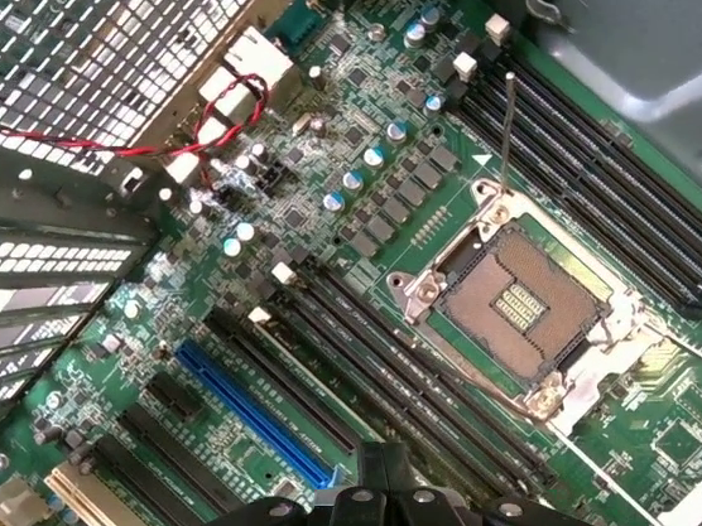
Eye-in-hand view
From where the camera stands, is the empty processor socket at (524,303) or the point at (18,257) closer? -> point at (18,257)
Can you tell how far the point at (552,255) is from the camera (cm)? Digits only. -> 22.1
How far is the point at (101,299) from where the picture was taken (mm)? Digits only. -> 233
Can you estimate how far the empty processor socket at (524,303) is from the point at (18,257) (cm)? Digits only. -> 19.6
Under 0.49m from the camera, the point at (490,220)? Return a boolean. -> True
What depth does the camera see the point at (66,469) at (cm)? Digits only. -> 22.0
